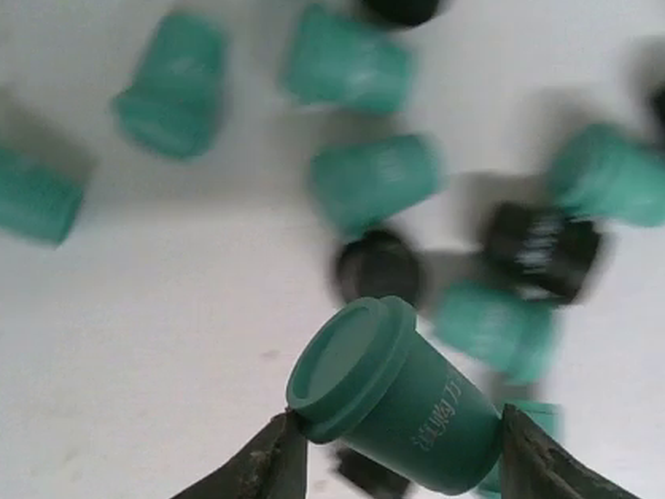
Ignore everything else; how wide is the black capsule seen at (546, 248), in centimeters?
4.0 centimeters

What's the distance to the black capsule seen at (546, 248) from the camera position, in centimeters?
22.2 centimeters or so.

